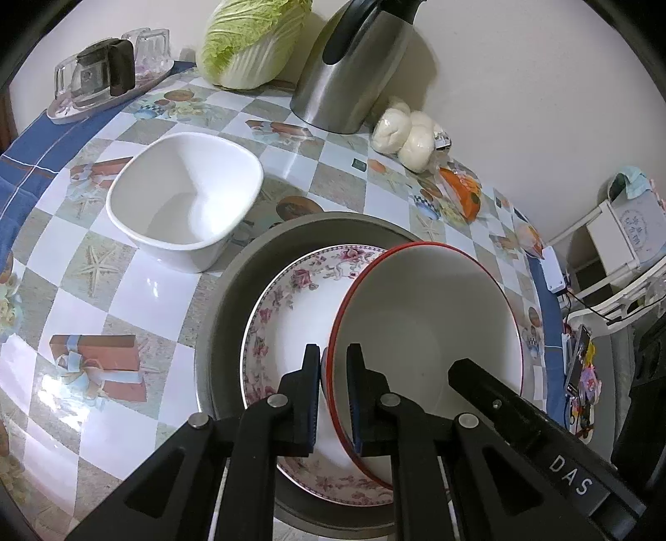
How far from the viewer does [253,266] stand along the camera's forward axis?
147 mm

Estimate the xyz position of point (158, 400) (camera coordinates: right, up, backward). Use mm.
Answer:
(-123, -82, -137)

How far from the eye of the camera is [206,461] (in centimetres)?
5.4

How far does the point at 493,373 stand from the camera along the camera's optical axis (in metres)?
0.123

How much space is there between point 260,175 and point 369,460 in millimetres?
186

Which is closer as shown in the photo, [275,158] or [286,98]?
[275,158]

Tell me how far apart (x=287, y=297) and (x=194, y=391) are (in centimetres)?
9.8

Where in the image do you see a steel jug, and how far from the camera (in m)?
(354, 70), 0.256 m

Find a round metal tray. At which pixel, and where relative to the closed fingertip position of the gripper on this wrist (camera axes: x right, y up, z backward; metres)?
(224, 316), offset (-0.057, 0.019, 0.003)

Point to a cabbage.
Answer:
[249, 41]

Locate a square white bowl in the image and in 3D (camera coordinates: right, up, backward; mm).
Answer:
[183, 195], at (-143, 87, -205)

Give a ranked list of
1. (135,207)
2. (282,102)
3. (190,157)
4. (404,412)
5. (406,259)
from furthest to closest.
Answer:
(282,102) → (190,157) → (135,207) → (406,259) → (404,412)

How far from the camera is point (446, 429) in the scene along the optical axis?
0.068 m

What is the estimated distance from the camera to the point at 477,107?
14.17 inches

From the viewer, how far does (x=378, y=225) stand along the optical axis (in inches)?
8.11

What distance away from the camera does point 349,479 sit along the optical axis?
0.416ft

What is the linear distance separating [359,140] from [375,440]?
407 mm

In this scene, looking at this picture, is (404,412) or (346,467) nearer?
(404,412)

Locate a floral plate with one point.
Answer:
[291,316]

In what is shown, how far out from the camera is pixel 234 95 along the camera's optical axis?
0.988 ft

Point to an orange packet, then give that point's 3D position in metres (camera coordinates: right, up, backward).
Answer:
[462,191], at (0.217, 0.158, -0.365)

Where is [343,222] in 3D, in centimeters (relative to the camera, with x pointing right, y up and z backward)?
(0.9, 4.9, -19.2)

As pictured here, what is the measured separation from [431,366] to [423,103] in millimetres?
490
